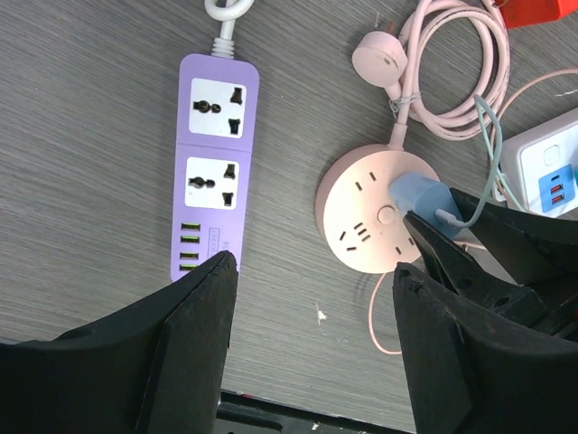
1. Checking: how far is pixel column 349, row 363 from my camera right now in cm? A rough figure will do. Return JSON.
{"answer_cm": 38}
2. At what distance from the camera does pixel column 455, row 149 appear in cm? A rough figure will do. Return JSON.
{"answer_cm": 32}
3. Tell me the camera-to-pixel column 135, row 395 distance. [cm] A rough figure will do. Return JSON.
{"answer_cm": 7}
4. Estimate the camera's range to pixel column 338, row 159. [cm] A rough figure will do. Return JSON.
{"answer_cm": 31}
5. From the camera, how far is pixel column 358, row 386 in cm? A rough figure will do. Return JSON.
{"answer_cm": 39}
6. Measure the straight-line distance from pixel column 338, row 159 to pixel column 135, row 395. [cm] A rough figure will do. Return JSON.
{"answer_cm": 26}
